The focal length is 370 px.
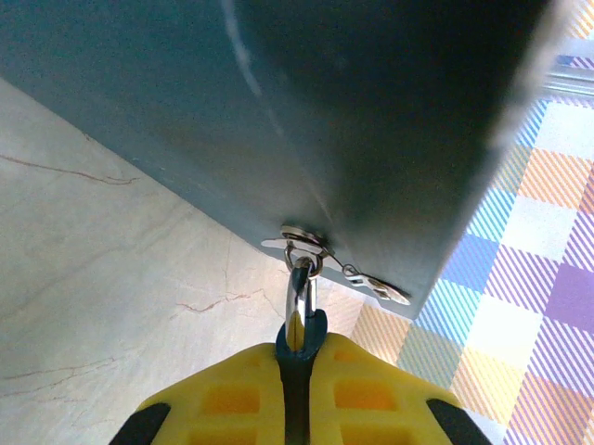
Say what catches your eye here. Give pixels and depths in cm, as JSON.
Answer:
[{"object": "padlock", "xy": [306, 326], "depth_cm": 8.8}, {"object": "box", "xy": [279, 111], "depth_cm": 4.8}]

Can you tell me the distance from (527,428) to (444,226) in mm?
645

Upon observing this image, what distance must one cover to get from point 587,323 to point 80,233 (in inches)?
27.00

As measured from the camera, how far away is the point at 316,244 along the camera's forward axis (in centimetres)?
10.0

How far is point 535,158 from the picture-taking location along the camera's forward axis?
614mm

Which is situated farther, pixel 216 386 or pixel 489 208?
pixel 489 208

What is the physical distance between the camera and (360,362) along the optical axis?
7.6cm

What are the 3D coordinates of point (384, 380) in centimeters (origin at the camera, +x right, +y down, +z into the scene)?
(1.8, 3.0, 7.0)

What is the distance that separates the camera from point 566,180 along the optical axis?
0.592 m

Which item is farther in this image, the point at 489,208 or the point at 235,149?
the point at 489,208

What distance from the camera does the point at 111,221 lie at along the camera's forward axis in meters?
0.091

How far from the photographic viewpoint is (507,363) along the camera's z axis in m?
0.558

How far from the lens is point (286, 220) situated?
0.093 m

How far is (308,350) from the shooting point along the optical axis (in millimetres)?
82

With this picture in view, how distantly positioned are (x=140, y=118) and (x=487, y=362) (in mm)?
648

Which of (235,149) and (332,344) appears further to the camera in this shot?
(332,344)

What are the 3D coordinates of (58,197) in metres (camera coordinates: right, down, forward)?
(-0.049, -0.006, 0.077)

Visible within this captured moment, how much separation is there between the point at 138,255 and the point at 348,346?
0.063m
